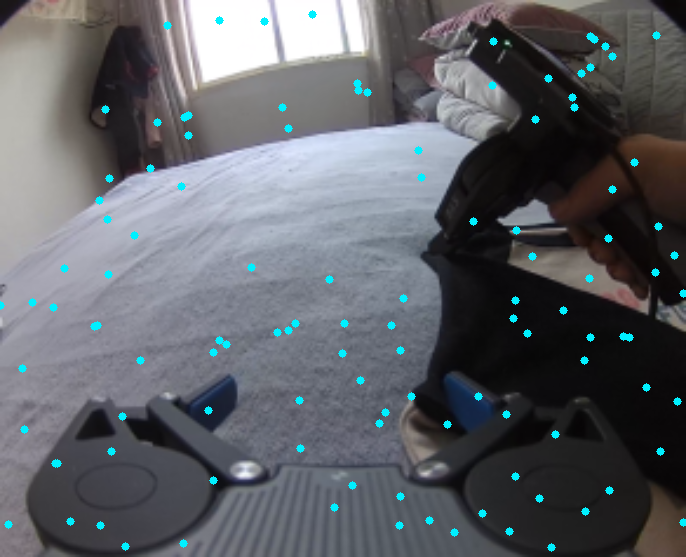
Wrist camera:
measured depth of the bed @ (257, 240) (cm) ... 34
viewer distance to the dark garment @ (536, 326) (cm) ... 16
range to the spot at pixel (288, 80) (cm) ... 191
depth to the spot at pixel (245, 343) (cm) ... 20
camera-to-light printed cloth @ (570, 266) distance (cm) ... 22
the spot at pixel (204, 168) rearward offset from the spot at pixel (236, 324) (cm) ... 79
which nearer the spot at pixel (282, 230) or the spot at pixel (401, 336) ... spot at pixel (401, 336)
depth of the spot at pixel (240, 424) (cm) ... 15
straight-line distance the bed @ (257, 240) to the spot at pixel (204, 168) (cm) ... 88
